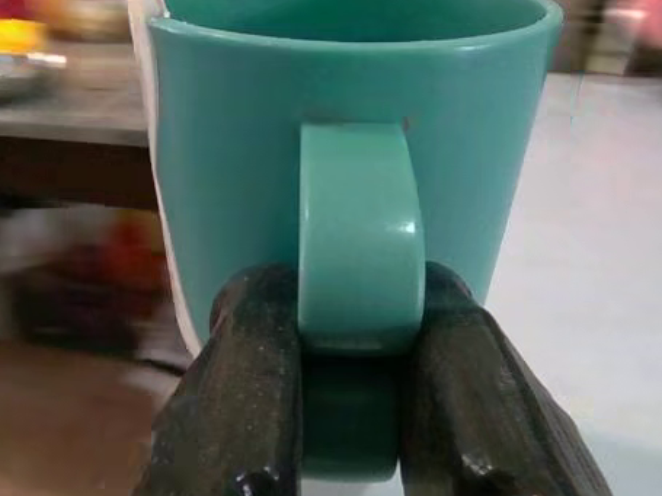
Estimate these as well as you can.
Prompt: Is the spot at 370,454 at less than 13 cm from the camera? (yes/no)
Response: Yes

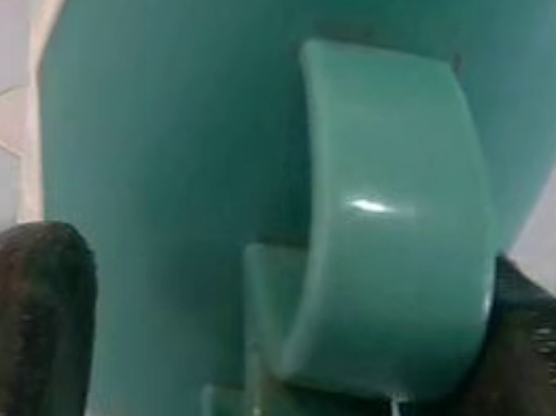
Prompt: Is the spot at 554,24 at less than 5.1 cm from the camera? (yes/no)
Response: No

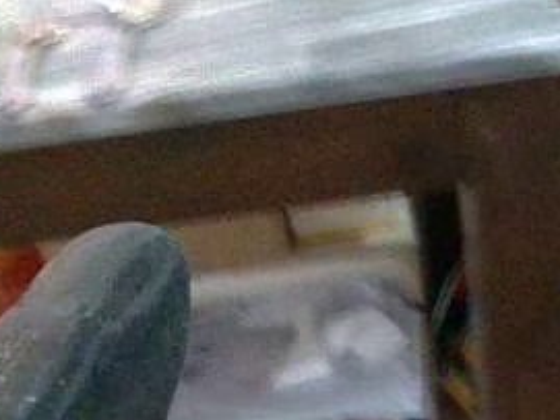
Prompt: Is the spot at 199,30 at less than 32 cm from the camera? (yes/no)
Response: No

